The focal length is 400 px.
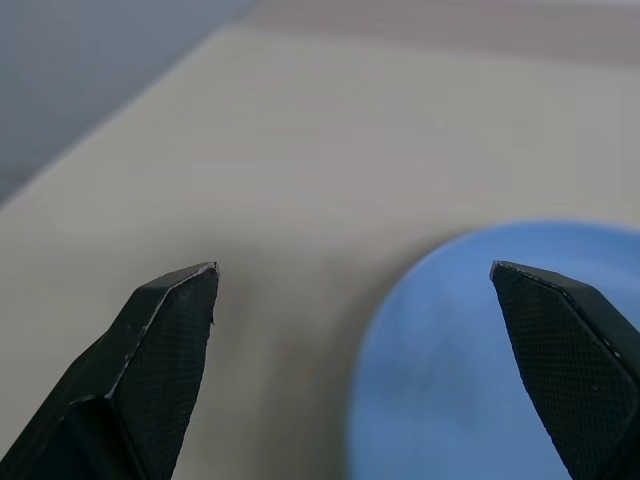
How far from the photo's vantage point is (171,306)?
7.5cm

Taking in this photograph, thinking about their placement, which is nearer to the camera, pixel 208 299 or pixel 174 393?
pixel 174 393

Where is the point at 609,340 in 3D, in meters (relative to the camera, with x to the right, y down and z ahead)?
(0.048, 0.016, 0.064)

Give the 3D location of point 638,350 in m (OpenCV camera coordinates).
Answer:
(0.051, 0.017, 0.062)

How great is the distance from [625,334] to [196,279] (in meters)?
0.082

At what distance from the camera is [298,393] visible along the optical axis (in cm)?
13.8

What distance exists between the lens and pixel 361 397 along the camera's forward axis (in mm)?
127

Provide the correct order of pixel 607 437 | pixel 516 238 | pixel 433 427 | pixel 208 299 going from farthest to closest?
pixel 516 238 > pixel 433 427 > pixel 208 299 > pixel 607 437

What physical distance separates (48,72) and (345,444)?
3.484 feet

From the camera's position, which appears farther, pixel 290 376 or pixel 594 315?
pixel 290 376

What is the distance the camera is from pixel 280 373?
142 mm

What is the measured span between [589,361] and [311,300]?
112 millimetres

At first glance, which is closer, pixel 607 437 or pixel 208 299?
pixel 607 437

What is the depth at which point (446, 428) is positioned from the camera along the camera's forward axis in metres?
0.128

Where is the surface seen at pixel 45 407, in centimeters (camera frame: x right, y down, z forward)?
(-4.0, 2.4, 5.7)

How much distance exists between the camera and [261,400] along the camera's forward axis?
0.132 meters

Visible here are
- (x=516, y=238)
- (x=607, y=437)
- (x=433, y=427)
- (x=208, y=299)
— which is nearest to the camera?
(x=607, y=437)

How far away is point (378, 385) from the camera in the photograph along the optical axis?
5.15 inches

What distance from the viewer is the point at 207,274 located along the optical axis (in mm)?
95

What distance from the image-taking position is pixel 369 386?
0.425ft

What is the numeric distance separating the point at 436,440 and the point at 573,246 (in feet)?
0.385

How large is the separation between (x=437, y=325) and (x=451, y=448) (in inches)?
1.70

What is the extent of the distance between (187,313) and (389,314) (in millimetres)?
82
